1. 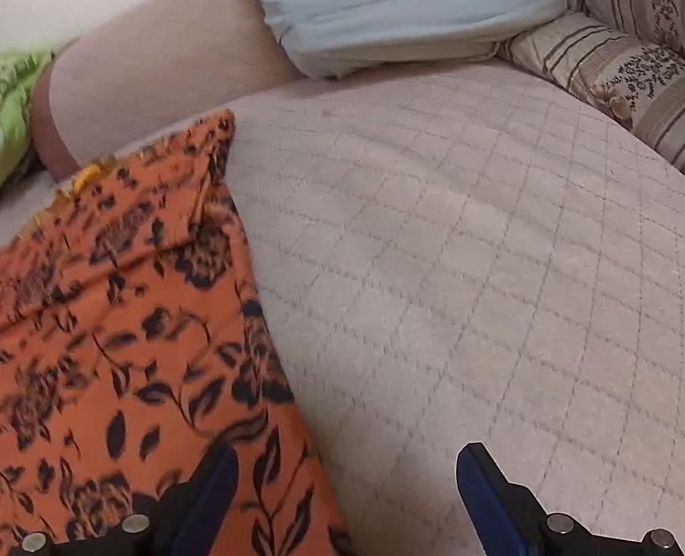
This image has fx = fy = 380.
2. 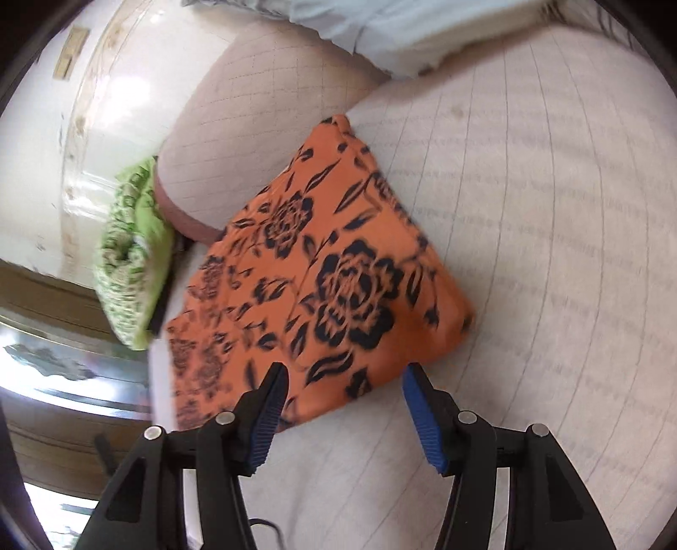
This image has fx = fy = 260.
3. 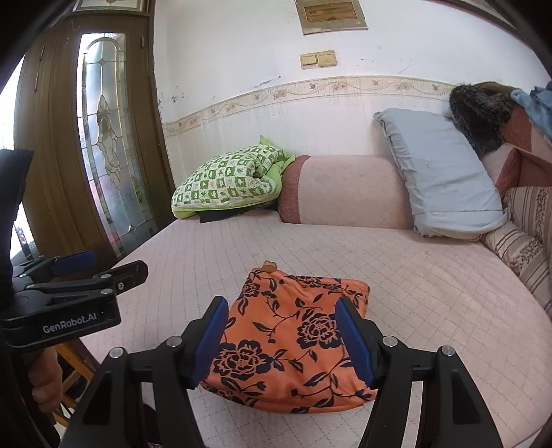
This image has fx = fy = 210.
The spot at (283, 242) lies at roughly 65.7cm from the camera.
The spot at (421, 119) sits 59.7cm from the camera.
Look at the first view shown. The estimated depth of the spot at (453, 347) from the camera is 20.1cm.
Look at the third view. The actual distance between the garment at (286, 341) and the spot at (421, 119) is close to 88.5cm.
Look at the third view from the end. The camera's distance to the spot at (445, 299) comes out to 22.1cm.
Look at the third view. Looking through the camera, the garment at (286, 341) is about 29.3cm away.
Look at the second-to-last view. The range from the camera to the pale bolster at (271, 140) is 33.7cm.
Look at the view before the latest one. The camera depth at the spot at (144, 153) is 52.9cm.
